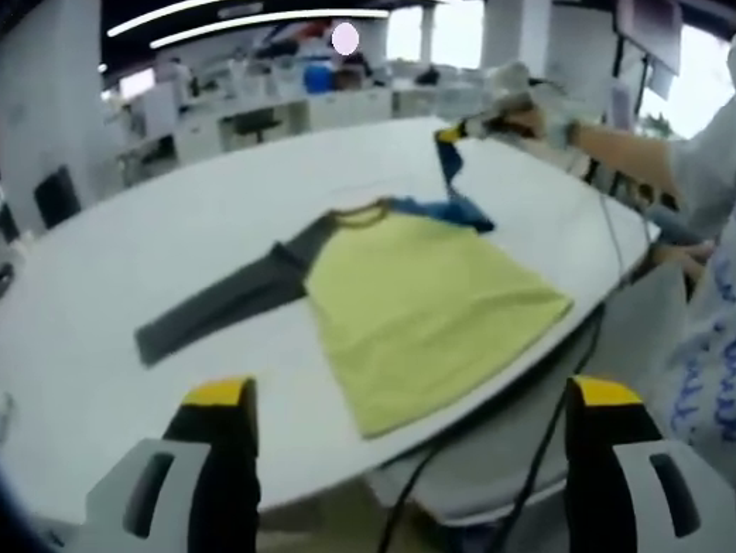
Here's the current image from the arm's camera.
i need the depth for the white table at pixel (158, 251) 56.3 centimetres or so.
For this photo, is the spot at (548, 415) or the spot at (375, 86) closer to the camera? The spot at (548, 415), it seems.
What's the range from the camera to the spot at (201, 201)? 72.7 centimetres.
